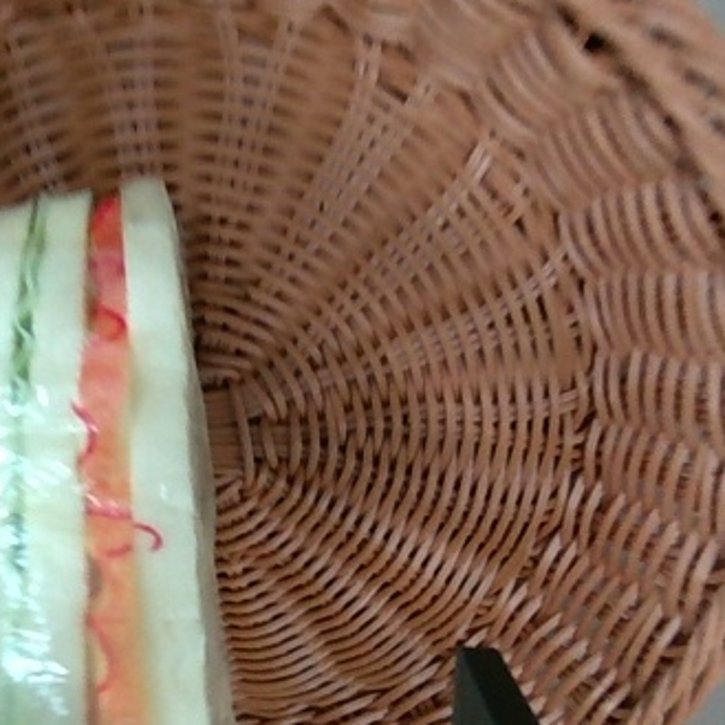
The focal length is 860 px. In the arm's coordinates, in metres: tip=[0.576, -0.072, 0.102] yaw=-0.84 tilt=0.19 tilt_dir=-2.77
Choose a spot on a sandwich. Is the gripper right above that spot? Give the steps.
Sandwich: at (93, 552)
Spot straight below the gripper: (209, 659)
Error right in the picture ≈ -0.023 m
Error up in the picture ≈ 0.018 m
Picture right, in the arm's axes = (cos(yaw), sin(yaw)) = (cos(-0.84), sin(-0.84)) = (0.667, -0.745)
Picture up, in the arm's axes = (-sin(yaw), cos(yaw)) = (0.745, 0.667)
Move = error right × picture right + error up × picture up = -0.023 × (0.667, -0.745) + 0.018 × (0.745, 0.667) = (-0.002, 0.029) m
Goal = tip + move = (0.576, -0.072) + (-0.002, 0.029) = (0.574, -0.043) m
Distance to move = √((-0.002)² + 0.029²) = 0.029 m
Lined up (within 0.02 m)? 0.029 ≥ 0.02, so no
